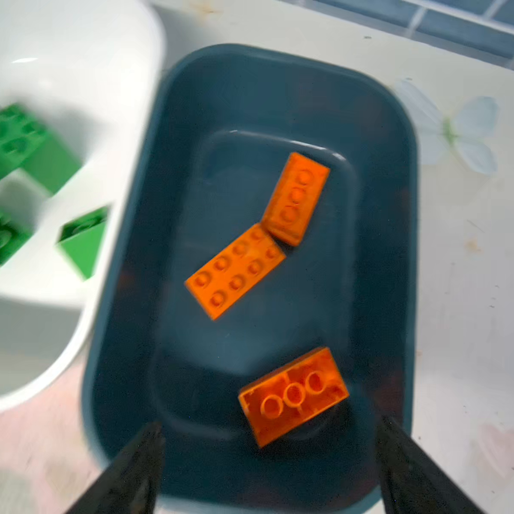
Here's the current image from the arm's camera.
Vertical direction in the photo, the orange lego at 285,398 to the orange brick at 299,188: up.
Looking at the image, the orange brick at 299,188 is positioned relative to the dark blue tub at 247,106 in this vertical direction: down.
